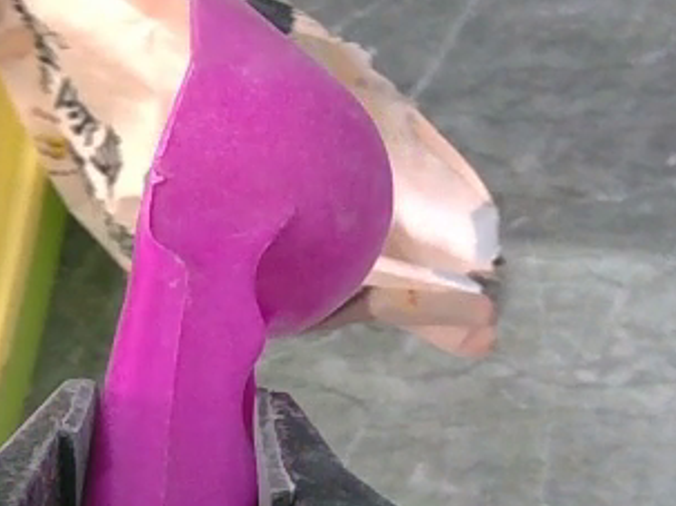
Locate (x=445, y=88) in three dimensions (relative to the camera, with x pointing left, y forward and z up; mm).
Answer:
(-53, 518, 85)

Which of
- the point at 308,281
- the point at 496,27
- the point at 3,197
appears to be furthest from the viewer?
the point at 496,27

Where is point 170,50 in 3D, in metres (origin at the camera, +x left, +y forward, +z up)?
(0.048, 0.270, 0.057)

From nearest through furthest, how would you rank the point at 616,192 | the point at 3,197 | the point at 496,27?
the point at 3,197
the point at 616,192
the point at 496,27

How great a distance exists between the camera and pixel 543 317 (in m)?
0.475

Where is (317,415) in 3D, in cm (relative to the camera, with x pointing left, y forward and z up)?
(1.1, 48.3, -8.1)

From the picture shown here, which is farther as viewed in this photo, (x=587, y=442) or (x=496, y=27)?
(x=496, y=27)

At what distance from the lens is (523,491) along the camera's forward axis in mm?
454

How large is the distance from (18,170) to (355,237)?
31.9 cm

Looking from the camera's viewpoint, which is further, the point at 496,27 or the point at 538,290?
the point at 496,27

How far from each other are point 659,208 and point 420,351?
130mm

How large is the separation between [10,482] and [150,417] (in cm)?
3.2

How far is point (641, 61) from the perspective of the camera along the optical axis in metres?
0.500

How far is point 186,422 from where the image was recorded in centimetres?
13.2

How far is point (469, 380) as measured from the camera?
1.553 ft

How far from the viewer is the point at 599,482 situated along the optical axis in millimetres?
449

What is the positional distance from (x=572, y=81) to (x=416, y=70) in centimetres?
7.9

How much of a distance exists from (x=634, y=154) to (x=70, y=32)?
0.989 feet

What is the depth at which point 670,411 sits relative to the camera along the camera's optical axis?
1.484 feet

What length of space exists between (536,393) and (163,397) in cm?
35.3

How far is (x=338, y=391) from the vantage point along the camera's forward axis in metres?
0.484

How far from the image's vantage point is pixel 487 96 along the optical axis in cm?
51.1
